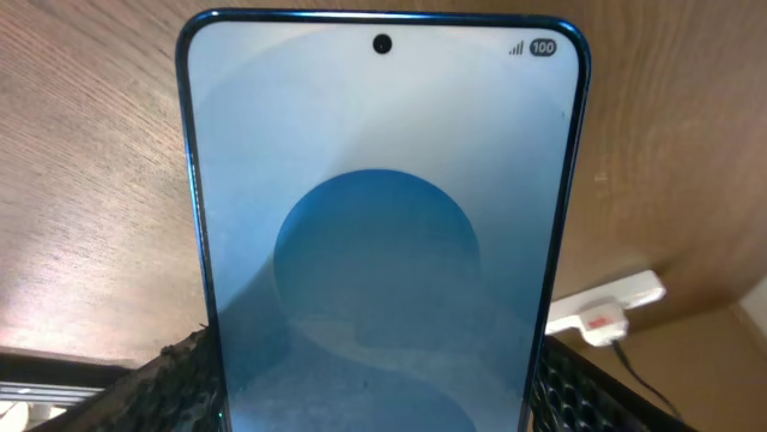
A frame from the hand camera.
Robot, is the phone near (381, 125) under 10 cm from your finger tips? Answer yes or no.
yes
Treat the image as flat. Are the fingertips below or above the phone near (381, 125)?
below
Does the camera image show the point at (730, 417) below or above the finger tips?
below
